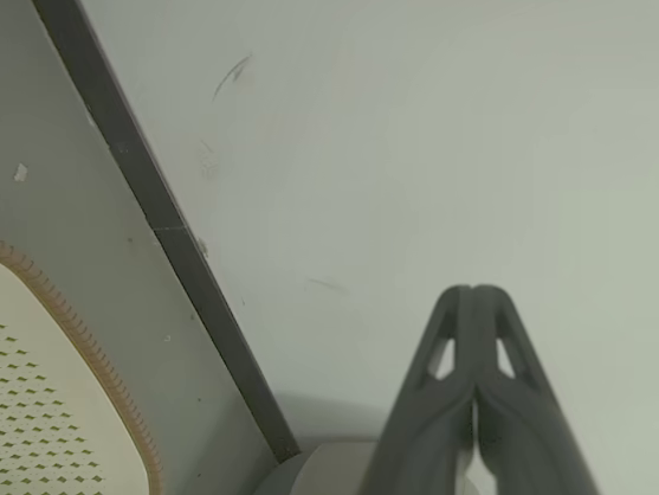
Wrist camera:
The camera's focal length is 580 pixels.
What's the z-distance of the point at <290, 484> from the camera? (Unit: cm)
Roughly 71.6 cm.

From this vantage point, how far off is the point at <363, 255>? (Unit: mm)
Roughly 563 mm.

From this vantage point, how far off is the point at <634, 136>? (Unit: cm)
Roughly 40.3 cm.

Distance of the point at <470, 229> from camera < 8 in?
Nope.

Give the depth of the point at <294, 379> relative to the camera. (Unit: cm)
Roughly 70.5 cm.

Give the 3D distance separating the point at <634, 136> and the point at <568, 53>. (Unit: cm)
Roughly 8.3 cm.

